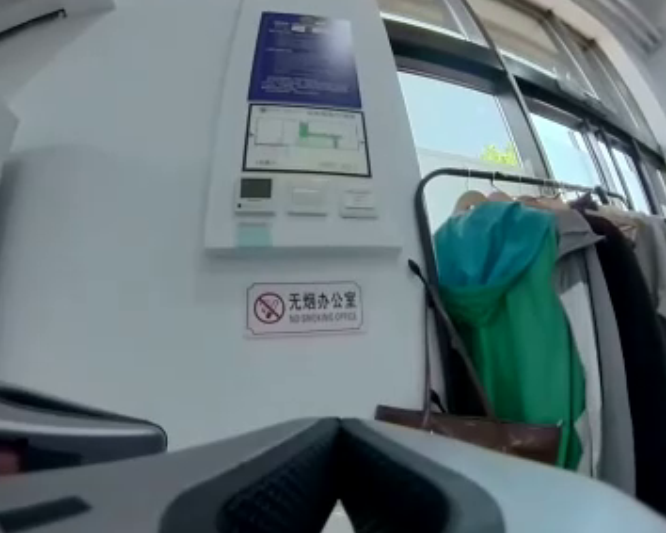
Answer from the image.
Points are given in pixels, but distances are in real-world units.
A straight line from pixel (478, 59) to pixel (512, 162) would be 674 millimetres long.
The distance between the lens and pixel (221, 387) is 511 millimetres.
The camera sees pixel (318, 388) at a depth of 545 millimetres.
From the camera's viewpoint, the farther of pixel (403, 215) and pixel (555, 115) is pixel (555, 115).
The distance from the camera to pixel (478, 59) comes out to 1382 millimetres.
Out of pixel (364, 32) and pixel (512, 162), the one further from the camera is pixel (512, 162).
